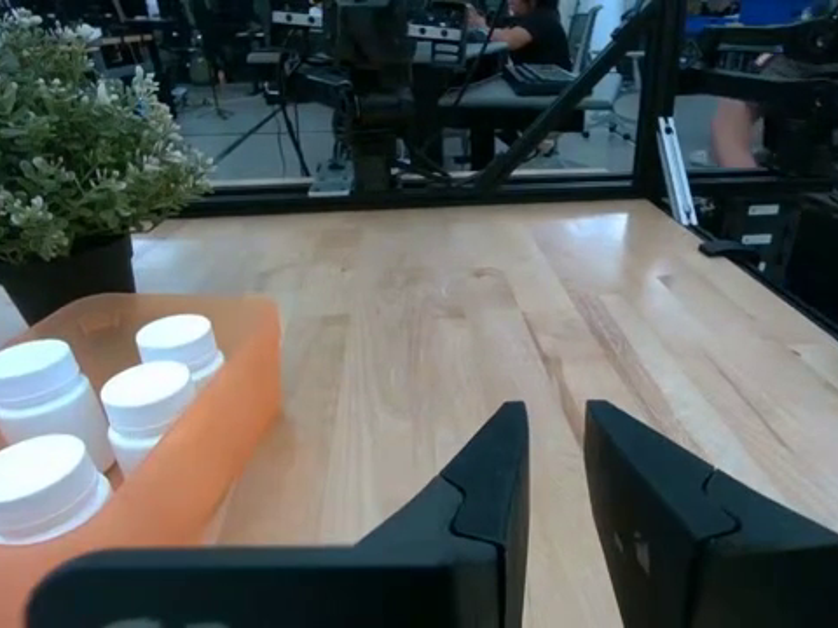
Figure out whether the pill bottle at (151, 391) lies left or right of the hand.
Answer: Going by the photo, left.
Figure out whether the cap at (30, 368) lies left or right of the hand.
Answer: Going by the photo, left.
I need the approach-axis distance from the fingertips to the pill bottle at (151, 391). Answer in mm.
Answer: About 128 millimeters.
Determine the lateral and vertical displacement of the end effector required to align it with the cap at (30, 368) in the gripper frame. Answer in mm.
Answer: Move 231 millimeters left and 56 millimeters down.
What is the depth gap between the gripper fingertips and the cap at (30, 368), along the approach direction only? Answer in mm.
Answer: Something like 142 millimeters.
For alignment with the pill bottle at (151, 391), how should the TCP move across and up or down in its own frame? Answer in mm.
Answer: Move 166 millimeters left and 60 millimeters down.
